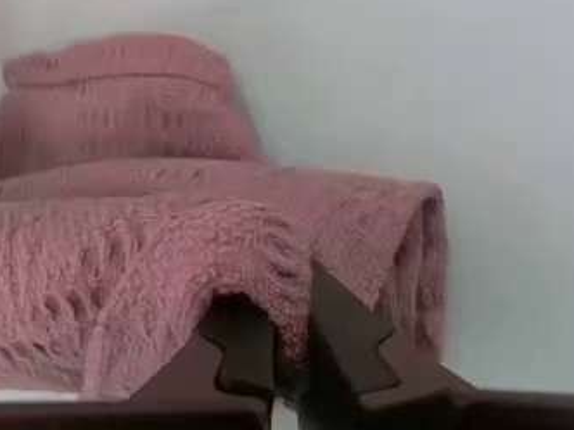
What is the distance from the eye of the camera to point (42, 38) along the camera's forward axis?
0.246 metres

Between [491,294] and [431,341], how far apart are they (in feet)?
0.077

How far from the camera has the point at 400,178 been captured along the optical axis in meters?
0.171

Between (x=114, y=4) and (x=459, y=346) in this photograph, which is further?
(x=114, y=4)

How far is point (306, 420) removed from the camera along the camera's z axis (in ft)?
0.277

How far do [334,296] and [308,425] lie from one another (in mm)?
20

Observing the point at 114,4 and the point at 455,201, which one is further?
the point at 114,4

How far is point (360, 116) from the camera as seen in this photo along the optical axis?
17.8 centimetres

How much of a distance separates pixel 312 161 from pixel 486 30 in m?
0.063

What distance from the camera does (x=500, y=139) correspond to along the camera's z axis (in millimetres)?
161

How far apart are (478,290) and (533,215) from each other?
25 millimetres

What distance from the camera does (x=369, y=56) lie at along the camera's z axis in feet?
0.590

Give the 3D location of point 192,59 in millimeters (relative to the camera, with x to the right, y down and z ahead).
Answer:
(-34, -56, 197)

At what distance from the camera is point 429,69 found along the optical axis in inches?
6.77

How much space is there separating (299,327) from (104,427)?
1.98 inches

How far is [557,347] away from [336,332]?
9.5 centimetres

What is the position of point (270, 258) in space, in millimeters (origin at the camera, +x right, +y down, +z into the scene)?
(-3, 7, 95)

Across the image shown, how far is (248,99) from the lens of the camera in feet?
0.643

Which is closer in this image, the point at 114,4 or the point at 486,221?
the point at 486,221

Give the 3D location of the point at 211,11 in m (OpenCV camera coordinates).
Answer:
(-0.029, -0.078, 0.209)

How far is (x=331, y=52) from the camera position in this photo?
0.186m
